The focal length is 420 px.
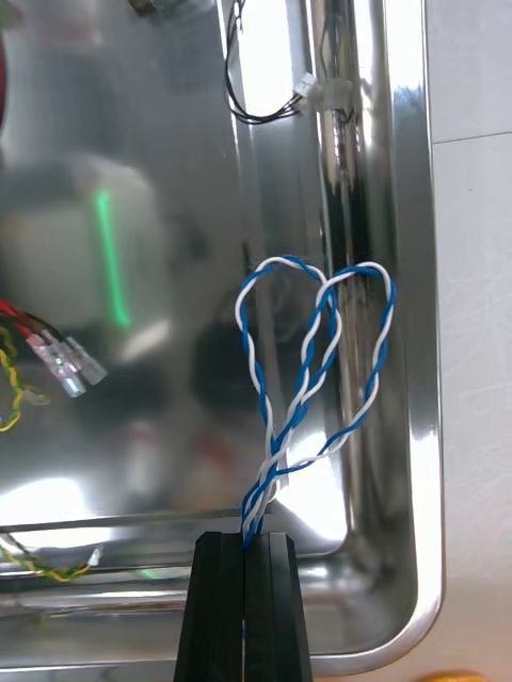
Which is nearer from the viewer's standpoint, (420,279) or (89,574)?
(420,279)

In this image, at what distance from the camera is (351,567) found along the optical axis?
0.596 feet

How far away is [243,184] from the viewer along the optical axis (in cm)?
15.5

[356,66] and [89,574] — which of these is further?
[89,574]

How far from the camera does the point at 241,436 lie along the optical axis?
0.580ft

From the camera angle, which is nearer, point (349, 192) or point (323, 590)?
point (349, 192)

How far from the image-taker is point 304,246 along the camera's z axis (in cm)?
15.9

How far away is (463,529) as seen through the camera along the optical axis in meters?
0.18

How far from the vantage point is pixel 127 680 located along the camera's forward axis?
167 mm

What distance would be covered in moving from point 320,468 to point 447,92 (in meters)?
0.15

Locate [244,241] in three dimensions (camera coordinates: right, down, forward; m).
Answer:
(-0.001, -0.038, 0.160)

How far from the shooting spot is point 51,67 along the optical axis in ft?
0.49

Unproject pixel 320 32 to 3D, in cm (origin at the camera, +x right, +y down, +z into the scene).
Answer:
(2.5, -10.5, 14.2)

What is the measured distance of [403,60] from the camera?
0.384ft

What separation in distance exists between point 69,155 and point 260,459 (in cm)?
14.2

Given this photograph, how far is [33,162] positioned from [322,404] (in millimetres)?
146
